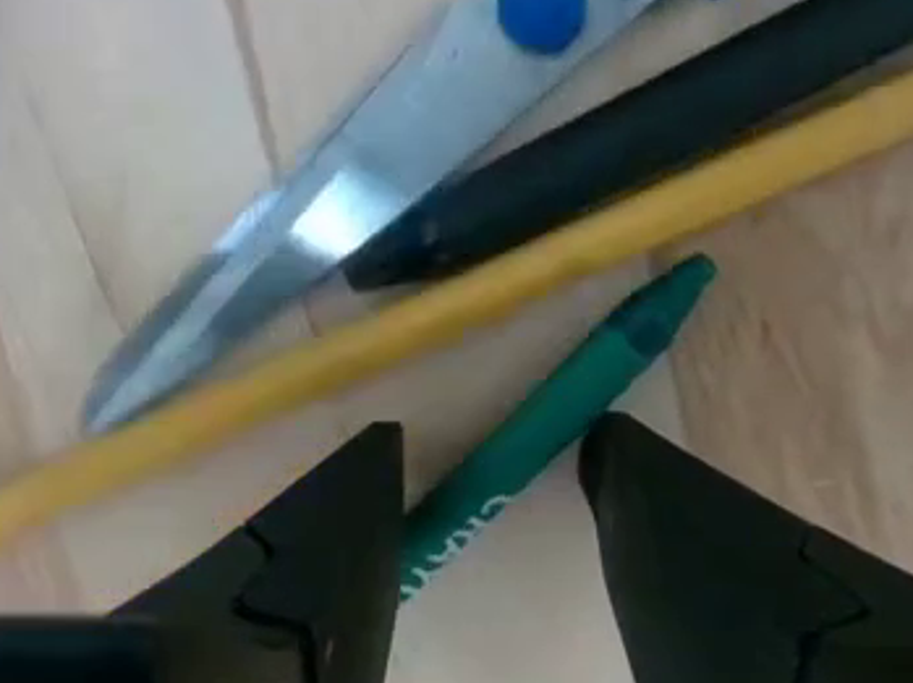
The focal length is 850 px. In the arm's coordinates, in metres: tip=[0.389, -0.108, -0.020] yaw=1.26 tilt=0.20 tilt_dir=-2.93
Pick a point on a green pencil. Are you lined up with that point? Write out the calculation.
Green pencil: at (558, 425)
Where the gripper would land: (506, 462)
Gap right in the picture: about 0.006 m
Gap up in the picture: about 0.010 m
Picture right, in the arm's axes = (cos(yaw), sin(yaw)) = (cos(1.26), sin(1.26)) = (0.306, 0.952)
Picture up, in the arm's axes = (-sin(yaw), cos(yaw)) = (-0.952, 0.306)
Move = gap right * picture right + gap up * picture up = 0.006 * (0.306, 0.952) + 0.010 * (-0.952, 0.306) = (-0.008, 0.009) m
Target = tip + move = (0.389, -0.108) + (-0.008, 0.009) = (0.381, -0.099) m
Distance to move = sqrt((-0.008)^2 + 0.009^2) = 0.012 m
Lined up (within 0.02 m)? 0.012 < 0.02, so yes
